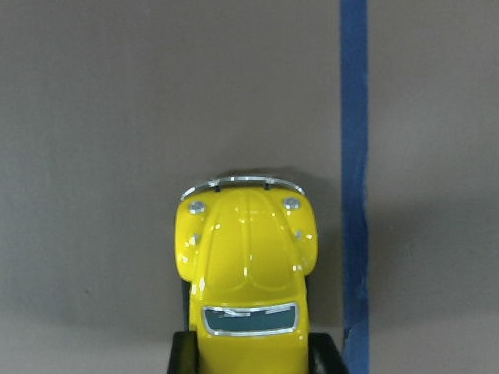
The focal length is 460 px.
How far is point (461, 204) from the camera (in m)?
0.169
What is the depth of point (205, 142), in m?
0.164
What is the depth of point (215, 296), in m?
0.144
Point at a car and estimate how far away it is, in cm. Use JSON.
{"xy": [247, 239], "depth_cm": 14.7}
